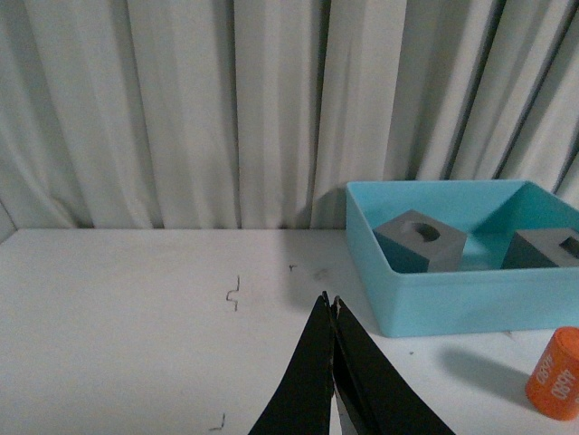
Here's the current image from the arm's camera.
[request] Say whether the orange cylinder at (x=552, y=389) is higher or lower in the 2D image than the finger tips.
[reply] The orange cylinder at (x=552, y=389) is lower in the 2D image.
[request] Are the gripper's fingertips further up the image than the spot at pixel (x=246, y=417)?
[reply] Yes.
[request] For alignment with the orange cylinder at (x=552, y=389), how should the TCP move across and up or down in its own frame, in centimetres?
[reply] Move 23.9 centimetres right and 23.4 centimetres down.
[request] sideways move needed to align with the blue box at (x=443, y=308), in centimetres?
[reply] Around 16.5 centimetres right.
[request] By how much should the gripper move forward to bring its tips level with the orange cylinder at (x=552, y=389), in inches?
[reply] I'd say 5.3 inches.
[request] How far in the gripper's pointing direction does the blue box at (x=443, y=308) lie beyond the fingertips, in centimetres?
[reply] About 22.4 centimetres along the axis.
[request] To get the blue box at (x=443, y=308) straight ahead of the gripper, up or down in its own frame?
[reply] Move the gripper down.
